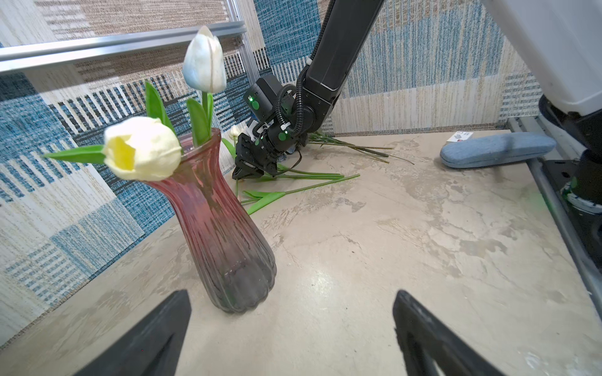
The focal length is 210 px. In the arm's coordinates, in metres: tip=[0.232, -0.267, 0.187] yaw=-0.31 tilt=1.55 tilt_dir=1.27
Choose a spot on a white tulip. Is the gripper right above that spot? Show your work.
White tulip: at (203, 69)
Going straight down, the gripper lands: below the image
Offset right in the image: about -0.039 m
Offset up in the image: about 0.127 m
Image right, in the arm's axes = (cos(yaw), sin(yaw)) = (cos(-0.31), sin(-0.31)) = (0.952, -0.305)
Image up, in the arm's axes = (-sin(yaw), cos(yaw)) = (0.305, 0.952)
Move = offset right * image right + offset up * image up = -0.039 * (0.952, -0.305) + 0.127 * (0.305, 0.952) = (0.002, 0.133) m
New position = tip + move = (0.232, -0.267) + (0.002, 0.133) = (0.234, -0.134) m
Length of the move = sqrt(0.002^2 + 0.133^2) = 0.133 m
Lined up (within 0.02 m)? 0.133 >= 0.02, so no
